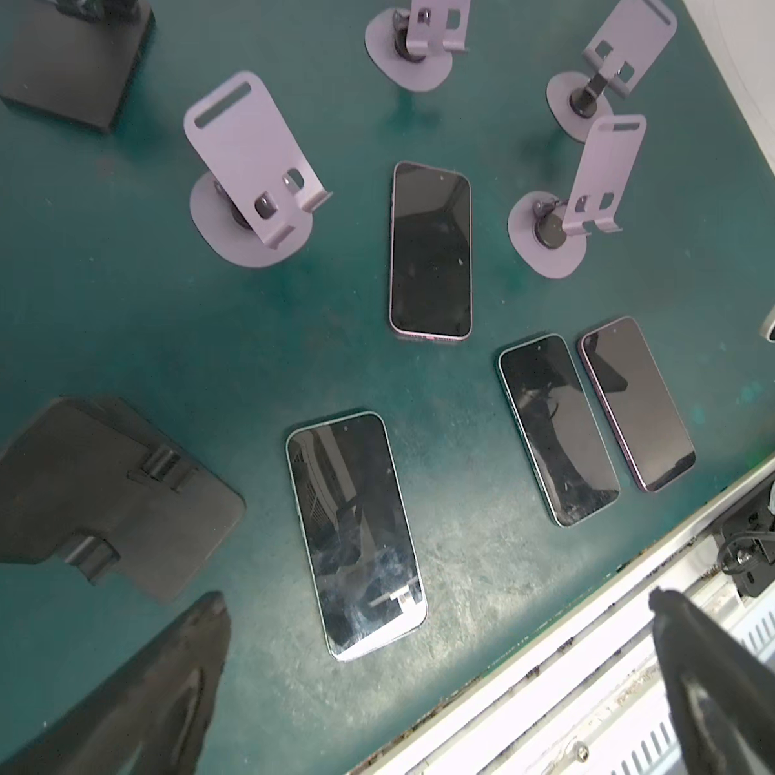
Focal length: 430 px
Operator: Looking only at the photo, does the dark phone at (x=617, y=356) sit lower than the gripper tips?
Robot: no
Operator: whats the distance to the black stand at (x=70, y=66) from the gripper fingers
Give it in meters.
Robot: 0.430 m
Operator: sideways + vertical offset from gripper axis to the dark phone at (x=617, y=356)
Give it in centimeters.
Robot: 17.4 cm right and 8.4 cm down
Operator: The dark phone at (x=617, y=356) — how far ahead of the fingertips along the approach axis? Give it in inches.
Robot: 12.2 in
